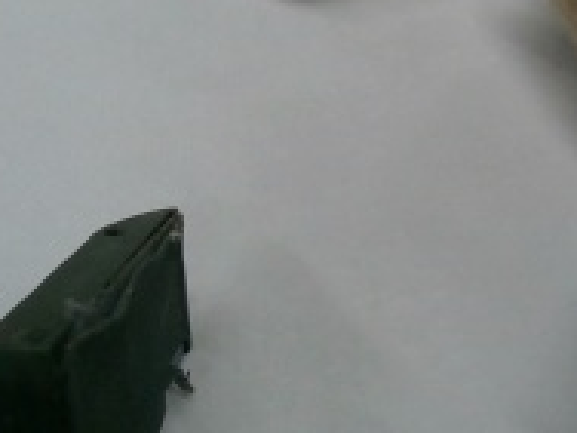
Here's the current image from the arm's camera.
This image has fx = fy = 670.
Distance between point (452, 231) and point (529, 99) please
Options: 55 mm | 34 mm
34 mm
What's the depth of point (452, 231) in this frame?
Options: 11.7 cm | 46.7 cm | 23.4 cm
11.7 cm
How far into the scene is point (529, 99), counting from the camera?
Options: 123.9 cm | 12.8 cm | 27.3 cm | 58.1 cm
12.8 cm
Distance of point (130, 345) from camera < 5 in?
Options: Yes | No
Yes
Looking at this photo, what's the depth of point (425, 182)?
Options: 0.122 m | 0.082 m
0.122 m
